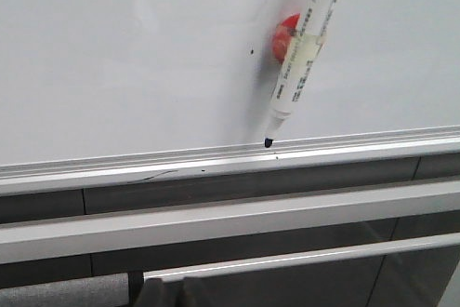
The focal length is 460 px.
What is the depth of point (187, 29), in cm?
24.8
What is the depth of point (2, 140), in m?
0.27
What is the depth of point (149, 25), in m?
0.24
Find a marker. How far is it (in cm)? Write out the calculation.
Position in the image: (307, 41)
Endpoints: (286, 54), (311, 63)
Apparent span = sqrt((311 - 286)^2 + (63 - 54)^2) = 27 px
Real span: about 1.4 cm
Distance from the camera = focal length * real span / apparent span = 460 * 1.4 / 27 = 23.9 cm
